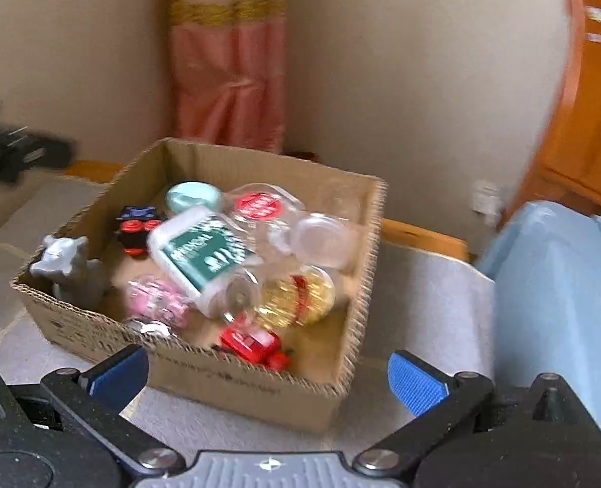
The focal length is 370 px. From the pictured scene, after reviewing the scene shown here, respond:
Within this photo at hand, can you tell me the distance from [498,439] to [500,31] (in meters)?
1.04

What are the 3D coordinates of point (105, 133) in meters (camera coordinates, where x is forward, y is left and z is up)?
(0.623, 0.366, 0.216)

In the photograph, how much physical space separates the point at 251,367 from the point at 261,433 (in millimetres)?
83

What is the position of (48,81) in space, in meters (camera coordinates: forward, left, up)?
(0.438, 0.378, 0.258)

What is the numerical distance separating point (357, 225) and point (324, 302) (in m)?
0.16

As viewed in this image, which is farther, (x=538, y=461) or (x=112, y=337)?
(x=112, y=337)

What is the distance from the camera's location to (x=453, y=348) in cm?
32.6

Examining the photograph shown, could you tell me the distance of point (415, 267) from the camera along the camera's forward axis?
1.309 feet

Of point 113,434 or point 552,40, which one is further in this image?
point 552,40

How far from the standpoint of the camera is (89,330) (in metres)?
0.22

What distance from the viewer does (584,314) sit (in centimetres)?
53.4

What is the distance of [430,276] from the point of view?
1.286 feet

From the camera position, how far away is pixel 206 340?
285 millimetres

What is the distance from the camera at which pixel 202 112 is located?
771 mm

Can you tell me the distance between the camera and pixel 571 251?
2.163ft

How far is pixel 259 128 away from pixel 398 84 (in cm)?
41.2

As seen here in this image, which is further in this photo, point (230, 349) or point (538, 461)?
point (230, 349)

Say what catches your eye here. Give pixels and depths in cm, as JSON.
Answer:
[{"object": "pale grey cloth", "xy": [423, 300], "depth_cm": 36.6}]
